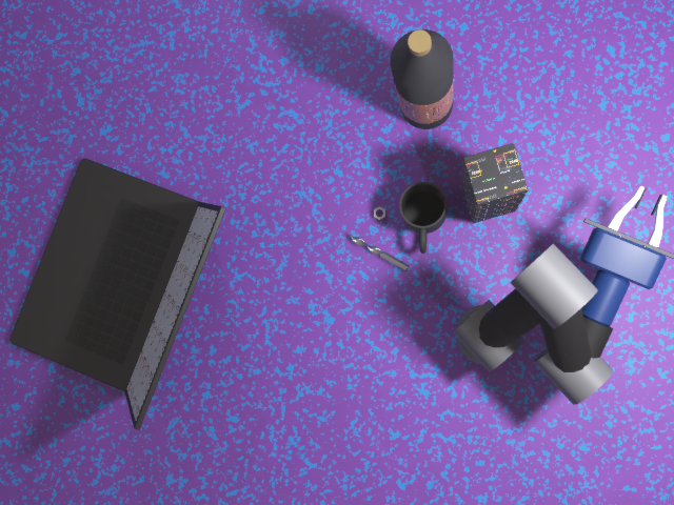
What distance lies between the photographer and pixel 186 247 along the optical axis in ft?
4.426

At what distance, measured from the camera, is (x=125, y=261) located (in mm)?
1415

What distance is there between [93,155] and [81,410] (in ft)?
1.456

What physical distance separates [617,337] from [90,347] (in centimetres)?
87.1

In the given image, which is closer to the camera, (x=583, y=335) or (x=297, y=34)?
(x=583, y=335)

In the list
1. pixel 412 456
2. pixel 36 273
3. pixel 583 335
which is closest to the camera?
pixel 583 335

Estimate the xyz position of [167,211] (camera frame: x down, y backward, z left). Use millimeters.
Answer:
(-69, -1413, 289)

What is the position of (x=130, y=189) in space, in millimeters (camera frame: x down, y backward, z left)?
(-108, -1426, 356)

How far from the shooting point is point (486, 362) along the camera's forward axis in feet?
3.969

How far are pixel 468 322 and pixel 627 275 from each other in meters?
0.230

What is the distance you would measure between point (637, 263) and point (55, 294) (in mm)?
946

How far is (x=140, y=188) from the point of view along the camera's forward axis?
1.423m

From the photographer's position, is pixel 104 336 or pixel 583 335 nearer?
pixel 583 335

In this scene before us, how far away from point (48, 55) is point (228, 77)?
13.15 inches

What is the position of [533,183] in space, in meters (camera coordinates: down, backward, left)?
(-0.112, -1.345, -0.319)

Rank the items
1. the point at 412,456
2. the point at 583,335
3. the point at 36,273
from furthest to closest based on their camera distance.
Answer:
the point at 36,273
the point at 412,456
the point at 583,335

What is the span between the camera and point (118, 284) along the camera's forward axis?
1.413 meters

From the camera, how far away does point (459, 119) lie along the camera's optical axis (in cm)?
137.0

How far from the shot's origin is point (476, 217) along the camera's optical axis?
1.277 metres

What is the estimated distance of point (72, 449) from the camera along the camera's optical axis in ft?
4.640

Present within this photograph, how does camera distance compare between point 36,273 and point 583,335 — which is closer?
point 583,335

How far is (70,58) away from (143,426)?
66.2 cm

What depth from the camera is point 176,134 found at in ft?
4.709
